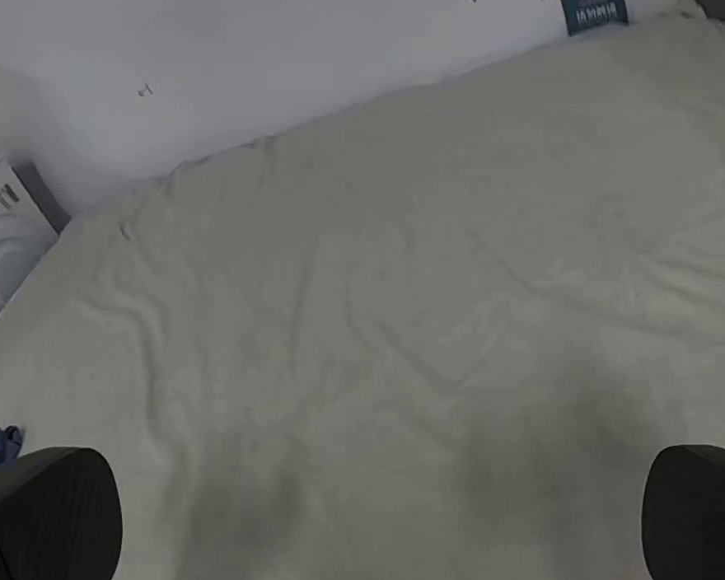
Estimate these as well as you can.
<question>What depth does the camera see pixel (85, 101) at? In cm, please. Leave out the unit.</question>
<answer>125.4</answer>
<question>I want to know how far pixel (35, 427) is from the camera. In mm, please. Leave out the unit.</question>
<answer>618</answer>
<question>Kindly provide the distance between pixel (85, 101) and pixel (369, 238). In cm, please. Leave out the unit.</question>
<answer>120.0</answer>
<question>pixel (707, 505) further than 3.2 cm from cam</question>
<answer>Yes.</answer>
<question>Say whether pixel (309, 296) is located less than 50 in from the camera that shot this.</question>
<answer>Yes.</answer>
